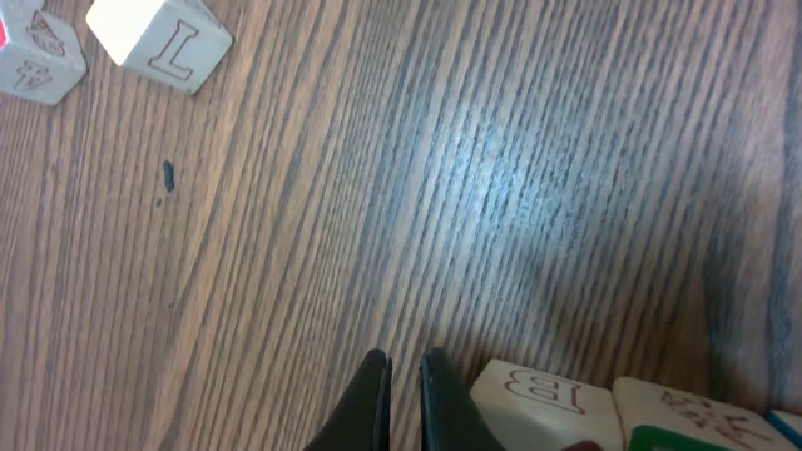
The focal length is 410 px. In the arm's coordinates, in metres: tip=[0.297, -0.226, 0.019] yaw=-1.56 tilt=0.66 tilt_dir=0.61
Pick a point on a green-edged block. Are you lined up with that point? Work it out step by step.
Green-edged block: pixel (658, 434)
Spot straight below the gripper: (434, 347)
Error right in the image: about 0.052 m
Error up in the image: about -0.005 m
Image right, in the arm's axes = (cos(yaw), sin(yaw)) = (cos(-1.56), sin(-1.56)) = (0.011, -1.000)
Image up, in the arm's axes = (-sin(yaw), cos(yaw)) = (1.000, 0.011)
Move = error right * image right + error up * image up = 0.052 * (0.011, -1.000) + (-0.005) * (1.000, 0.011) = (-0.004, -0.052) m
Target = tip + move = (0.297, -0.226) + (-0.004, -0.052) = (0.293, -0.278) m
Distance to move = sqrt((-0.004)^2 + (-0.052)^2) = 0.052 m
Lined up (within 0.02 m)? 0.052 >= 0.02, so no
